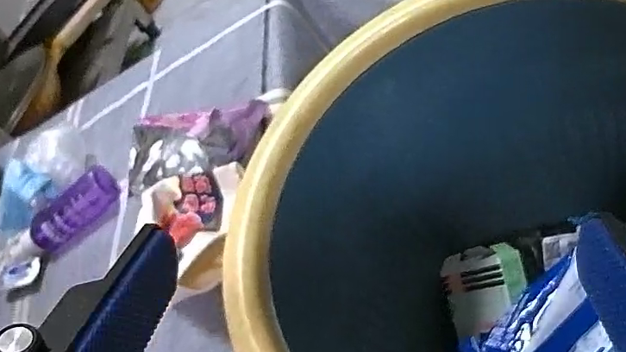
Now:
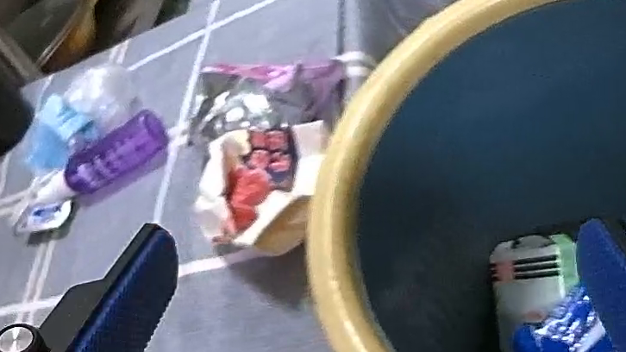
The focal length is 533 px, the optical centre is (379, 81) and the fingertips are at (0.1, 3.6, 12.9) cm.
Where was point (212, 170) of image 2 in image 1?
[145, 218]
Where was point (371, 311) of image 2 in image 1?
[285, 346]
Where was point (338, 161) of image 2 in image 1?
[248, 199]
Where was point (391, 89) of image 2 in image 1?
[298, 122]
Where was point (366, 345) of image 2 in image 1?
out of view
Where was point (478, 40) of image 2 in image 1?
[383, 64]
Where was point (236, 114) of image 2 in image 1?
[174, 161]
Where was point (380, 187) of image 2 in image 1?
[296, 219]
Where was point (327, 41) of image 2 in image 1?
[252, 82]
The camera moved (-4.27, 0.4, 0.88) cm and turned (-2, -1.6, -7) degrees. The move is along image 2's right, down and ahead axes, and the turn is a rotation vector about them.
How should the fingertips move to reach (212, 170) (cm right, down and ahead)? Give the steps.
Match in image 1: (145, 218)
Lens distortion: too large to triangulate
Estimated depth: about 26.3 cm
Right of the camera: about -8.7 cm
Down from the camera: about 4.6 cm
Offset = (right, down, depth) - fingertips = (-8.7, 4.6, 26.3) - (0.1, 3.6, 12.9) = (-8.8, 1.0, 13.4) cm
Between the fingers? no
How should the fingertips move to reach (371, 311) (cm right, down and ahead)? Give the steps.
Match in image 1: (285, 346)
Lens distortion: too large to triangulate
Estimated depth: about 19.1 cm
Right of the camera: about -0.3 cm
Down from the camera: about 8.8 cm
Offset = (right, down, depth) - fingertips = (-0.3, 8.8, 19.1) - (0.1, 3.6, 12.9) = (-0.4, 5.2, 6.2) cm
Between the fingers? no
